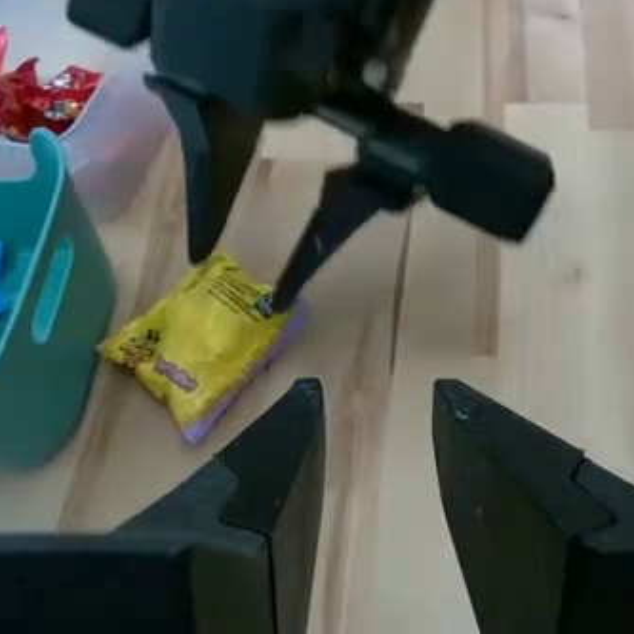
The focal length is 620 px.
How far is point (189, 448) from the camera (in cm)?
26.4
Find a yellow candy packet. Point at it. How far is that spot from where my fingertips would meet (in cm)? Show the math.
Where the fingertips would meet: at (380, 405), depth: about 11.0 cm
Yellow candy packet: at (210, 336), depth: about 26.9 cm
Forward = object depth - fingertip depth = 26.9 - 11.0 = 15.9 cm
Right of the fingertips: about -5.9 cm
Down from the fingertips: about -0.2 cm
Distance = sqrt(forward^2 + right^2 + down^2) = sqrt(15.9^2 + (-5.9)^2 + (-0.2)^2) = 17.0 cm
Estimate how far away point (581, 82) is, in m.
0.34
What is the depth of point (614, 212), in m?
0.29
